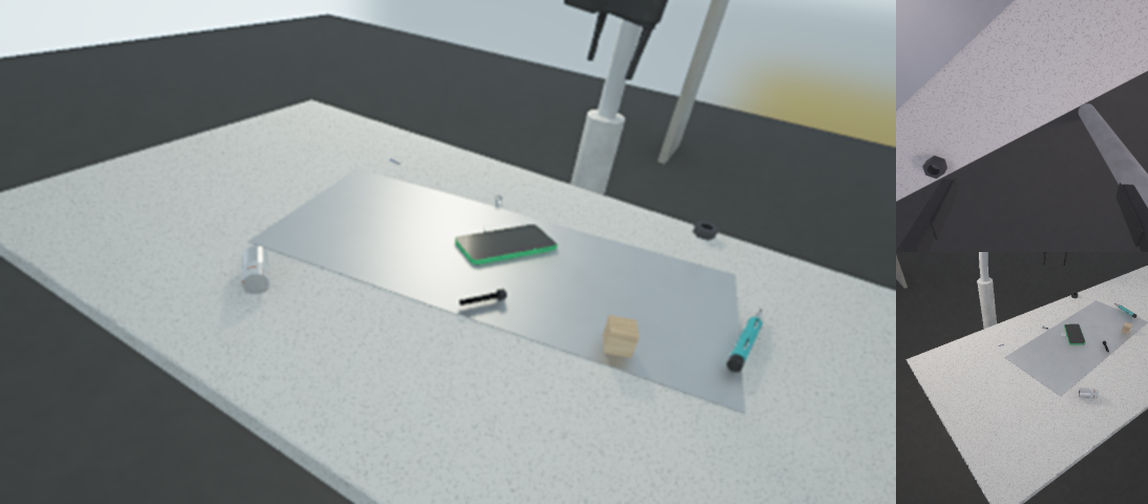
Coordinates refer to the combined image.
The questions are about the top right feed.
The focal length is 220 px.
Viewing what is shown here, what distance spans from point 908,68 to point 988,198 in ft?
4.21

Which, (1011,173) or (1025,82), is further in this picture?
(1011,173)

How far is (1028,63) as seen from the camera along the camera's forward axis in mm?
313

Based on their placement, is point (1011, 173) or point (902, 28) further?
point (1011, 173)

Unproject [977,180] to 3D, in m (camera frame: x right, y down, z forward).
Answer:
(-0.283, 0.347, 1.410)

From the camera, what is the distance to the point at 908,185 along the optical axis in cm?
40.9

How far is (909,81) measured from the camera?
1.068 feet

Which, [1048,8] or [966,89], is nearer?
[1048,8]

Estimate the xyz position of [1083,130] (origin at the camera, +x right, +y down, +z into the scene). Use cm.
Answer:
(35.4, 2.9, 124.9)

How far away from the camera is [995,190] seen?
1.44m

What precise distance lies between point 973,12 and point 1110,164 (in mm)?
639

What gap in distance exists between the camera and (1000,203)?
1490mm

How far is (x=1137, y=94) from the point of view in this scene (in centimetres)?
115.1

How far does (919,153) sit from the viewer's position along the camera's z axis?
38.0 centimetres

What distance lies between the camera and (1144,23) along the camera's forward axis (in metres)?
0.29

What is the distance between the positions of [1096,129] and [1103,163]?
1.653 feet

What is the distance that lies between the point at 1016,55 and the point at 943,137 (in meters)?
0.18
